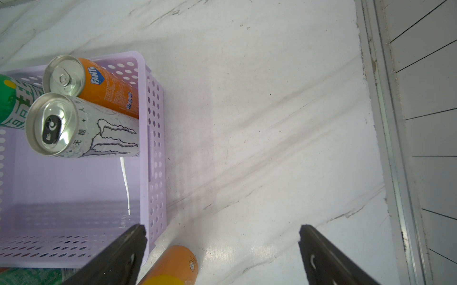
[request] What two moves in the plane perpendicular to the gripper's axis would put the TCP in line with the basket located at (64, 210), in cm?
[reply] It's 29 cm to the left and 15 cm down.
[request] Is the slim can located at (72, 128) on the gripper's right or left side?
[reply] I'm going with left.
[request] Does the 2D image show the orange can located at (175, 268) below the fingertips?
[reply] Yes.
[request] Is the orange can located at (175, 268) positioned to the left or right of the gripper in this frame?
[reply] Left, no doubt.
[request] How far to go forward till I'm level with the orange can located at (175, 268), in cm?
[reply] Looks like 5 cm.
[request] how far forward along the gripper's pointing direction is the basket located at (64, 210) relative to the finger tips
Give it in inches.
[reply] 6 in more.
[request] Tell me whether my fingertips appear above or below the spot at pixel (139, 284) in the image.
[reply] The fingertips appear above the spot at pixel (139, 284) in the image.
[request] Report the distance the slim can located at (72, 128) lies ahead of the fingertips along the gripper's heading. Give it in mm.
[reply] 69 mm in the pointing direction.
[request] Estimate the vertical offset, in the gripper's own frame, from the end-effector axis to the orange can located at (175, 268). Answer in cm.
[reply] Move the gripper 14 cm down.
